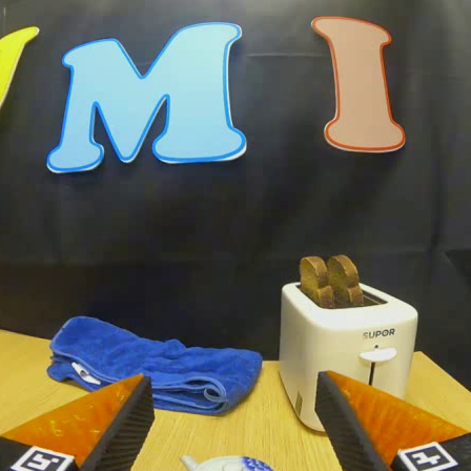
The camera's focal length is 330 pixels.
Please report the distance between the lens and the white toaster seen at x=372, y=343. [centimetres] Somewhere near 28.5 cm.
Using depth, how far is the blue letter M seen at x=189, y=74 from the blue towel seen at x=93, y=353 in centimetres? About 52.8 cm, straight-line.
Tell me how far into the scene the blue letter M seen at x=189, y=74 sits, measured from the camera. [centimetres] 49.6 cm, roughly.
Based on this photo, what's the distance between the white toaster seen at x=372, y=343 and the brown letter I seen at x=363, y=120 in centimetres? I'd say 42.2 cm.
